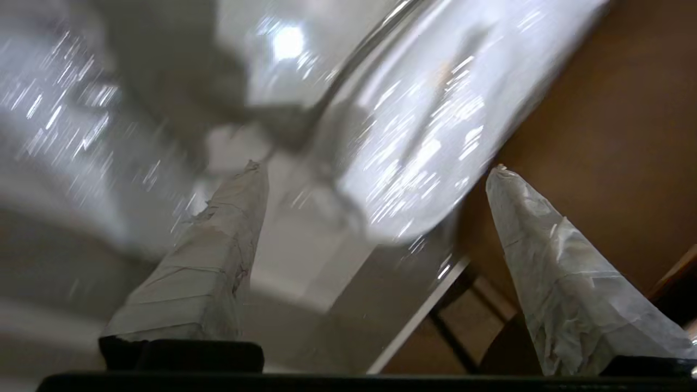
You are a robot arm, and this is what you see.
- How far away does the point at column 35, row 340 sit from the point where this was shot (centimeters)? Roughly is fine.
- Estimated at 37 centimeters.
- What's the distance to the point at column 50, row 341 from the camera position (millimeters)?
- It's 380 millimeters away.
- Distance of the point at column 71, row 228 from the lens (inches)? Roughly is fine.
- Its depth is about 14 inches.
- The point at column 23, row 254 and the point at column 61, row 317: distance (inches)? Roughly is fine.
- Looks like 3 inches.
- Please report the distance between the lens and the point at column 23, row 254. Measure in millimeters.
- Approximately 358 millimeters.
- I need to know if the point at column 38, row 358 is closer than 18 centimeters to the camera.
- No
